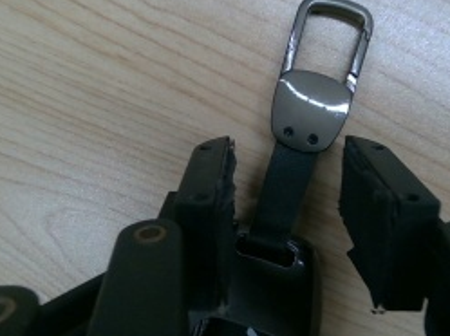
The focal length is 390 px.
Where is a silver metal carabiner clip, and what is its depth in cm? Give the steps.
Position in the image: (311, 96)
Edges: (282, 63), (355, 84)
Size in the image = √((355 - 282)² + (84 - 63)²) = 76 px
True size ≈ 2.2 cm
Depth = focal length · true size / size in the image = 390 · 2.2 / 76 = 11.3 cm
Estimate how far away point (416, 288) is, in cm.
7.4
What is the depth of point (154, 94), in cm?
12.3
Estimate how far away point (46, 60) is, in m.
0.127
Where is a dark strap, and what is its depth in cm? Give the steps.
Position in the image: (293, 163)
Edges: (266, 247), (296, 150)
Size in the image = √((296 - 266)² + (247 - 150)²) = 102 px
True size ≈ 2.4 cm
Depth = focal length · true size / size in the image = 390 · 2.4 / 102 = 9.2 cm
